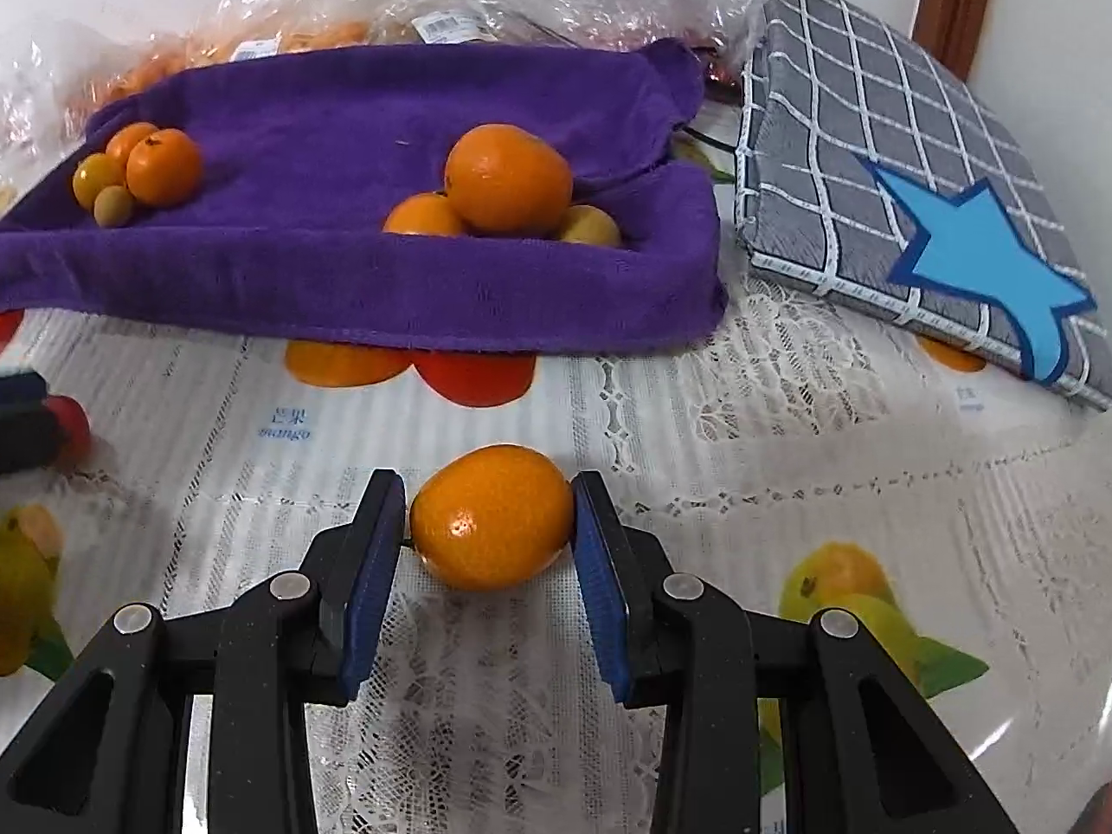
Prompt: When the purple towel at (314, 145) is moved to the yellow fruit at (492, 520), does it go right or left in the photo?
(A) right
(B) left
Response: (A)

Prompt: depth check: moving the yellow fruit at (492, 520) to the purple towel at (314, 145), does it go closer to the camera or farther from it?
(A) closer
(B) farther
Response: (B)

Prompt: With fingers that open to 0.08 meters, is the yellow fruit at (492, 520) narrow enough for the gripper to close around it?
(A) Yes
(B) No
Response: (A)

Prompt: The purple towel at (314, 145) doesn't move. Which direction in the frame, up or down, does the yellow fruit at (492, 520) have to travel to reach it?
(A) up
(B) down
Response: (A)

